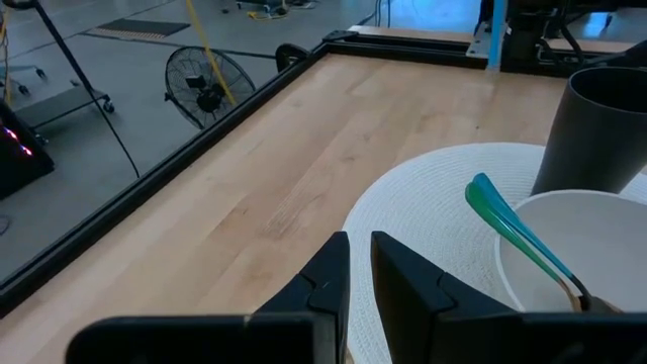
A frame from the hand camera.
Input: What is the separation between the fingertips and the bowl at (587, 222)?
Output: 23.7 centimetres
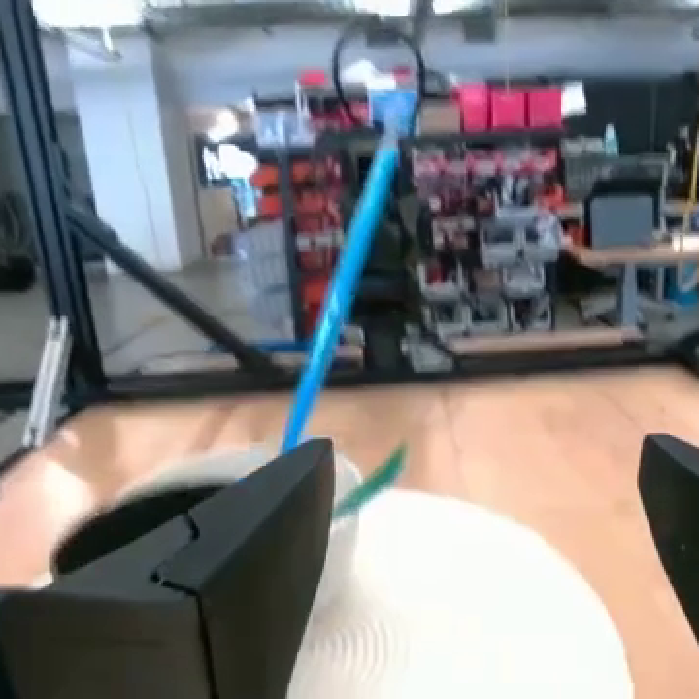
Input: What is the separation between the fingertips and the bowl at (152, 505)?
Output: 19.2 centimetres
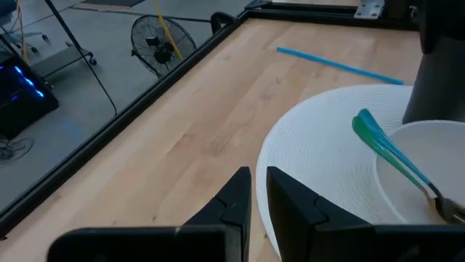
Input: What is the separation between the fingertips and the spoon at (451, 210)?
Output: 23.7 centimetres
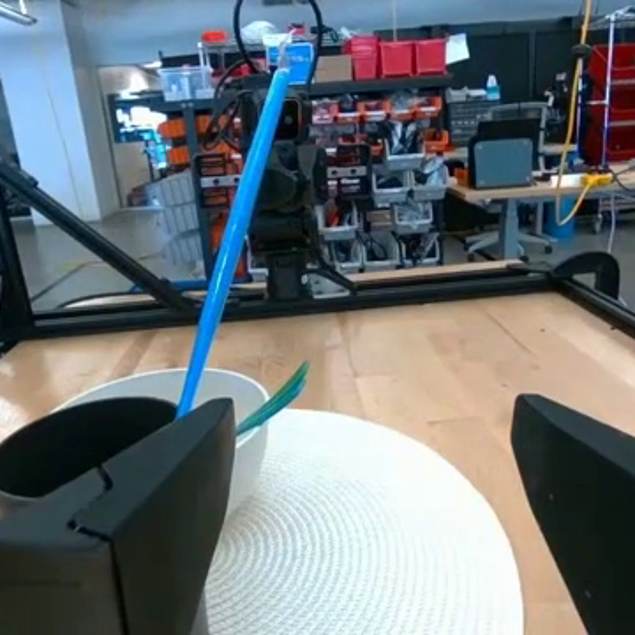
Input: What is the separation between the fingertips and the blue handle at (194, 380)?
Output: 12.6 centimetres
